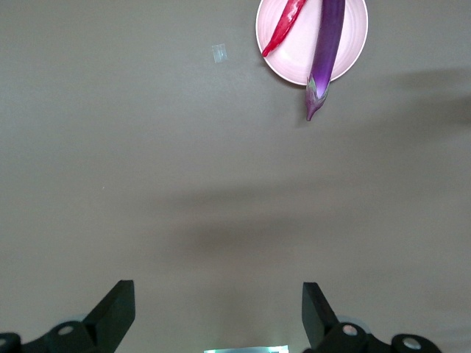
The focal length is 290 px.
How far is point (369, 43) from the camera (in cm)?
52.5
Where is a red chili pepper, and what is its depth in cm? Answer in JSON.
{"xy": [291, 11], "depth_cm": 48.8}
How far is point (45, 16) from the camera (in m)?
0.51
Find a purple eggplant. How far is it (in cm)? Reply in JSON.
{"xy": [333, 12], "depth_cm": 47.5}
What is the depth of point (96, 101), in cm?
54.1
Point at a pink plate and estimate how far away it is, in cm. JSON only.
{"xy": [290, 60], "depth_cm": 52.5}
